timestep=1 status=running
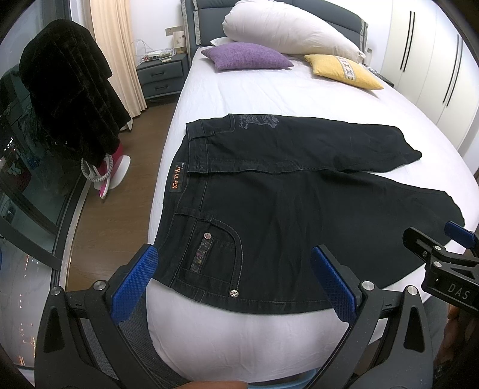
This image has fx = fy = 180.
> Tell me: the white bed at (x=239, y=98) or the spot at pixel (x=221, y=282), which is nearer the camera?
The spot at pixel (x=221, y=282)
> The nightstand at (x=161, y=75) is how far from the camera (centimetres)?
Roughly 150.1 cm
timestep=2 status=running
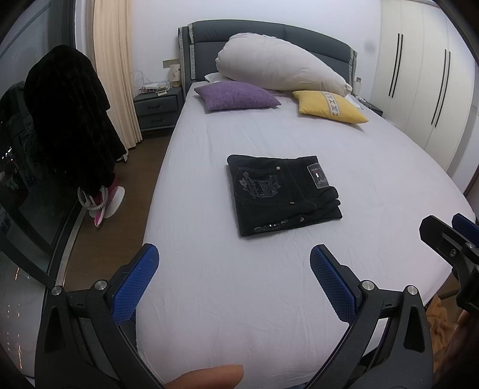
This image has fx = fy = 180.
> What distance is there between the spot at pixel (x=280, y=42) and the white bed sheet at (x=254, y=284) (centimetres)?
Roughly 174.0 cm
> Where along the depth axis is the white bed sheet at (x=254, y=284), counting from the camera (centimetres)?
Roughly 30.7 cm
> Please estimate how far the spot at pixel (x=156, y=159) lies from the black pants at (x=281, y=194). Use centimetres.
Roughly 185.3 cm
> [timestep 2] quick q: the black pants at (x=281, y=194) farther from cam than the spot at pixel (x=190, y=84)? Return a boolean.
False
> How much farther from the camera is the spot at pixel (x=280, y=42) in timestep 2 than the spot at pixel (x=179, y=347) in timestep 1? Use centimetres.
101.1 cm
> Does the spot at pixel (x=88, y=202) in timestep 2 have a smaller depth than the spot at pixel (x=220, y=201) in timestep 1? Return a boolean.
False
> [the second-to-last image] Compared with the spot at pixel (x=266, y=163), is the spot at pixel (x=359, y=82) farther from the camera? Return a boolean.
True
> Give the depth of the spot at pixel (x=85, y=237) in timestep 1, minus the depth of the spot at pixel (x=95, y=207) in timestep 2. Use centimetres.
-46.2 cm
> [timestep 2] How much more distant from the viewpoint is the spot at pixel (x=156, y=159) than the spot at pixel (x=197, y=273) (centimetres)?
Roughly 164.6 cm
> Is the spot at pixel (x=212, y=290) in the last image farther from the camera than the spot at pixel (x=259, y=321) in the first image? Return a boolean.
True
